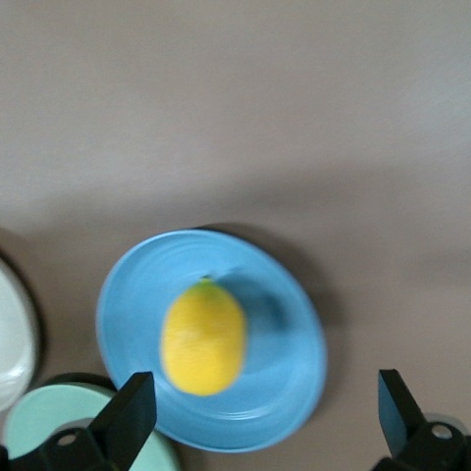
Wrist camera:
How wide is the lemon from the gripper's point of view? No need to be exact. -> 6cm.
How far is the blue plate from me, looking through this camera? No need to be exact. -> 31cm.
Please tell me how long the lemon is. No need to be exact. -> 9cm.
How much distance lies between the blue plate seen at (284, 369) and the lemon seen at (204, 338), point to point? No need to be exact. -> 8cm.
If I'm looking through this camera, how far away is the lemon? No need to be exact. -> 27cm.
